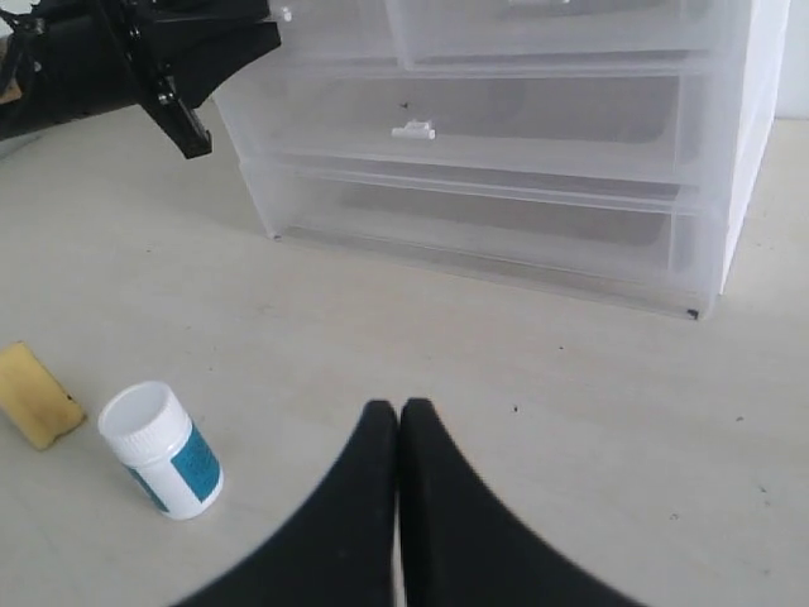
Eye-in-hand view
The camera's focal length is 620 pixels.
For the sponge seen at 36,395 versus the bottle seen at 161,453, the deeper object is the sponge.
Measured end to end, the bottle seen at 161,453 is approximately 76 mm.
